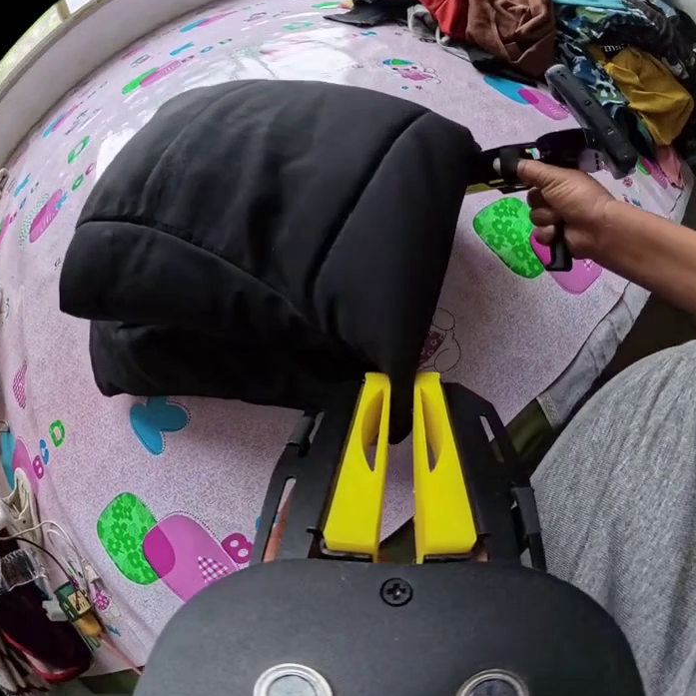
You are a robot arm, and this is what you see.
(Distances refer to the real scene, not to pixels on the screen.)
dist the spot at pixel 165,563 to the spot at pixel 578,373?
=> 24.5 inches
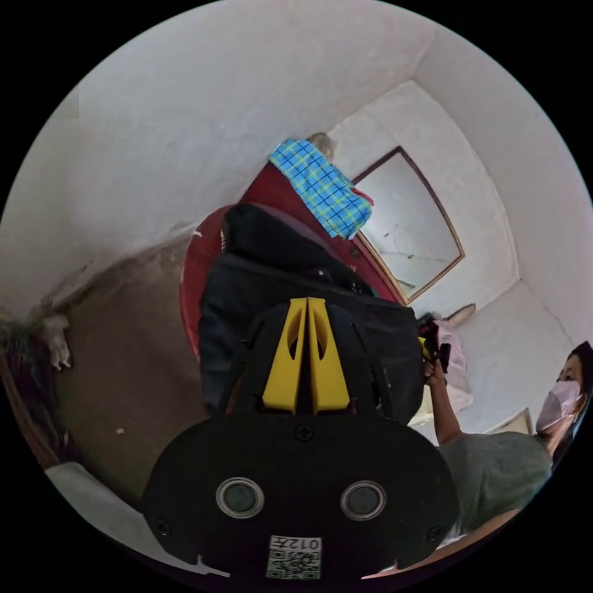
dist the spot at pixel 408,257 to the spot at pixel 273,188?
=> 72.7 inches
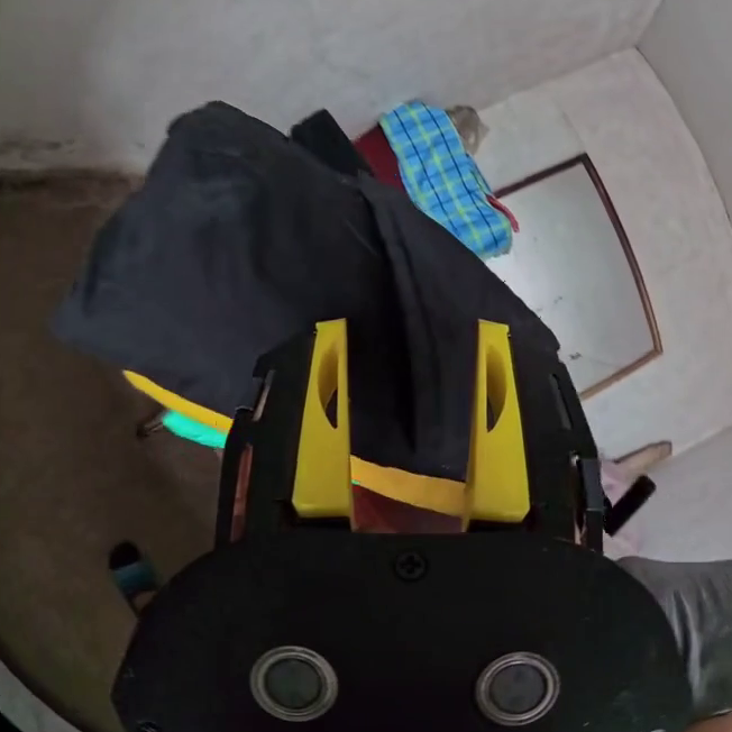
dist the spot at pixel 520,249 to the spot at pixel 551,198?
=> 17.9 inches
